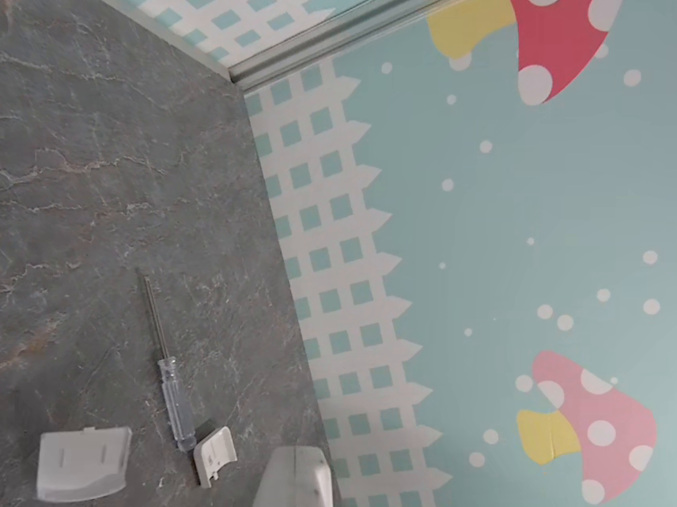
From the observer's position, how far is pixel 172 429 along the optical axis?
1.389 ft

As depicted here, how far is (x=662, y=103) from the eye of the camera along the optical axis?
0.684 meters

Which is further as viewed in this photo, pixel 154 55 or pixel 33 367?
pixel 154 55

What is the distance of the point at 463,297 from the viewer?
29.17 inches

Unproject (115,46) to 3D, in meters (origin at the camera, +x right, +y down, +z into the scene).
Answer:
(-0.207, -0.175, 0.497)

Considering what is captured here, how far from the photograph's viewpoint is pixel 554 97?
71.6 cm

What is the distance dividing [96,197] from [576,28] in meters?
0.599

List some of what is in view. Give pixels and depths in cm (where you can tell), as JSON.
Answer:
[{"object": "larger white cover", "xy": [81, 464], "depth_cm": 32.4}, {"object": "clear-handled screwdriver", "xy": [168, 393]}, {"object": "small white cover", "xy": [213, 454], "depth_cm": 46.1}]

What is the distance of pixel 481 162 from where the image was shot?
739 millimetres

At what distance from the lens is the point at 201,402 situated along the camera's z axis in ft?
1.563

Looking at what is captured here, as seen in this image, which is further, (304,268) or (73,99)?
(304,268)

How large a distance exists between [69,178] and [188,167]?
0.608 ft

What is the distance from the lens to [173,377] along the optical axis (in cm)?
43.4

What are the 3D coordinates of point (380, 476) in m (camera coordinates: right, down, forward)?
(0.060, 0.315, 0.771)

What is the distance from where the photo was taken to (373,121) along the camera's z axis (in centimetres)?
77.8

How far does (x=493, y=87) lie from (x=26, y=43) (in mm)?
550

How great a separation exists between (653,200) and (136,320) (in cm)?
61.0
